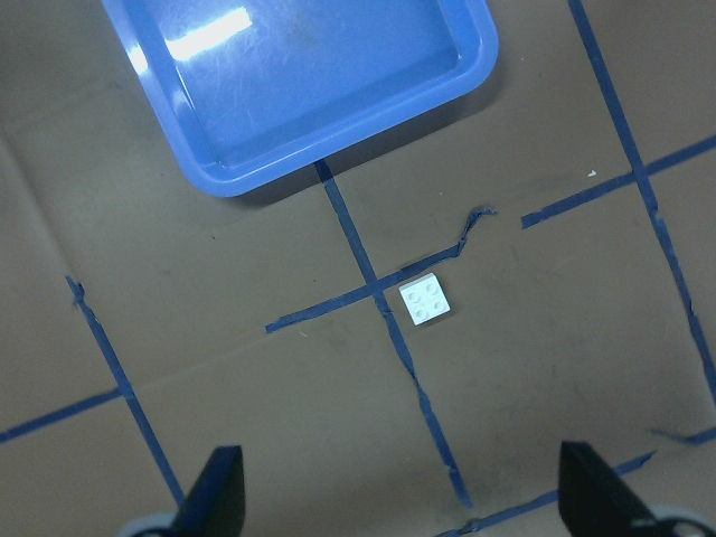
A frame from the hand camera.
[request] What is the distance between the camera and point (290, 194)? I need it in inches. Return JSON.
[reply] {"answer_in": 17.2}
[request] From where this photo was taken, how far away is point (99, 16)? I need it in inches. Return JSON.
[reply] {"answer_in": 16.7}
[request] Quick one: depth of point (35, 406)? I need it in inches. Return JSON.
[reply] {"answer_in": 18.4}
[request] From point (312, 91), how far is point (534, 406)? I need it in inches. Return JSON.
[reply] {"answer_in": 12.9}
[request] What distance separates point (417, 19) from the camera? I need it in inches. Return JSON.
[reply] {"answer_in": 16.4}
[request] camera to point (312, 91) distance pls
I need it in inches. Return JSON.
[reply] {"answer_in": 16.7}
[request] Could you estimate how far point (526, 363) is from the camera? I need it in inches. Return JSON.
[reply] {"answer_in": 17.6}
